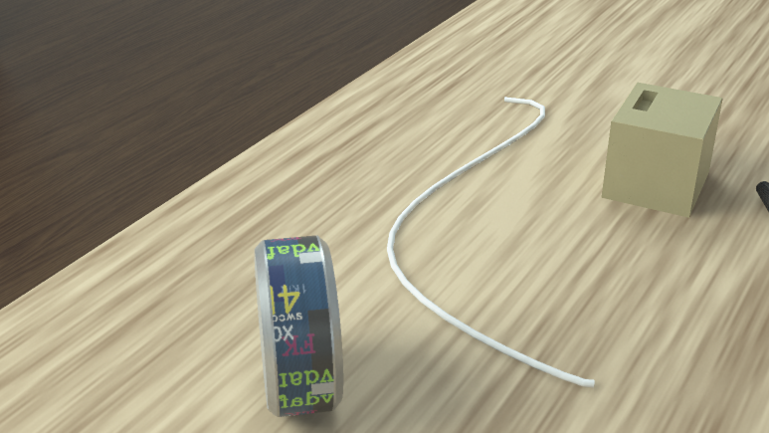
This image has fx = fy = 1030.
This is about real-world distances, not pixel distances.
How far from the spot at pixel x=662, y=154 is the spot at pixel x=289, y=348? Approximately 31.0 centimeters.
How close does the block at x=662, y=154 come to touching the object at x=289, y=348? Approximately 23.5 centimeters.
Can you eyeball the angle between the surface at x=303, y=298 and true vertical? Approximately 53°.
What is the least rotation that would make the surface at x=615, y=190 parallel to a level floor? Approximately 90°.
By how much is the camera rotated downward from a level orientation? Approximately 32°.
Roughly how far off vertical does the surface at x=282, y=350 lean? Approximately 23°.
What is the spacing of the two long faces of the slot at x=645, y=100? Approximately 1.0 centimeters.
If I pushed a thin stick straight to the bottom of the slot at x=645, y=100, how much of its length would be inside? Approximately 0.7 centimeters.
